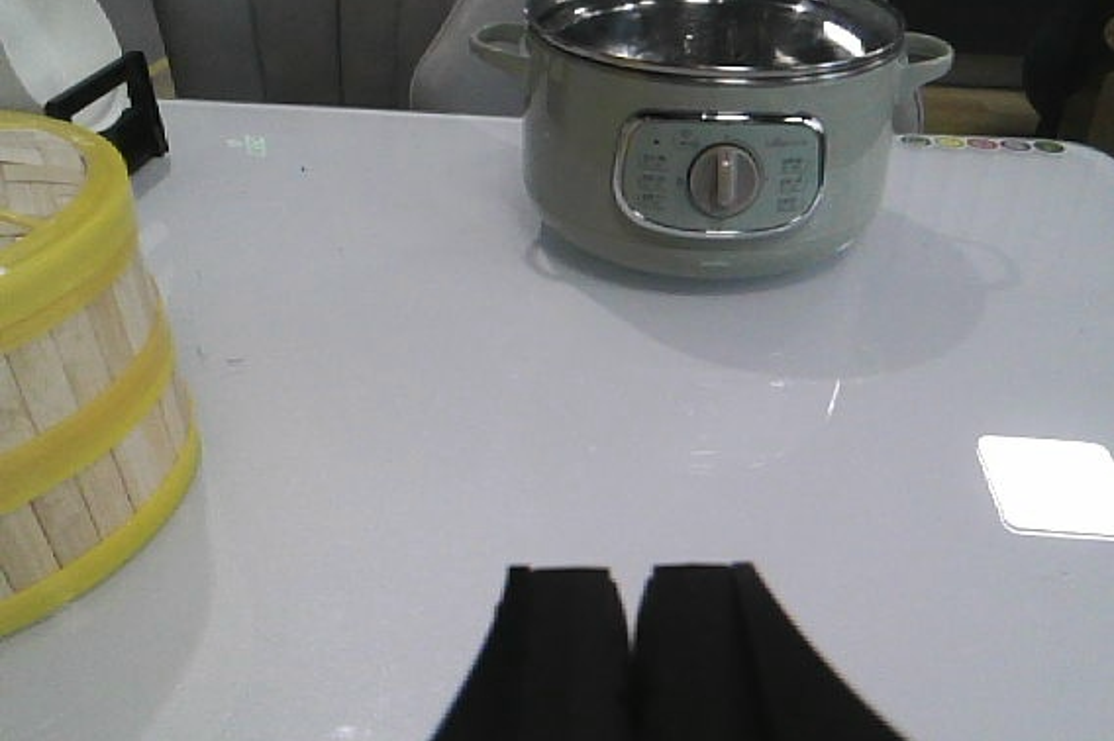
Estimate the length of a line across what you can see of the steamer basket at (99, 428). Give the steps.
Real span ≈ 18.5 cm
Edge pixels: (100, 140), (100, 581)
Apparent span = 581 - 140 = 441 px
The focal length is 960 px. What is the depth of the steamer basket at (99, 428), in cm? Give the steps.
Depth = focal length · real span / apparent span = 960 · 18.5 / 441 = 40.3 cm
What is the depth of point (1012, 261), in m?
0.661
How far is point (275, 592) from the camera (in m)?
0.398
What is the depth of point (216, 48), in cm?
143.0
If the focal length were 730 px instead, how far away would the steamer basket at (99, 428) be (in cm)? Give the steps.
Depth = focal length · real span / apparent span = 730 · 18.5 / 441 = 30.6 cm
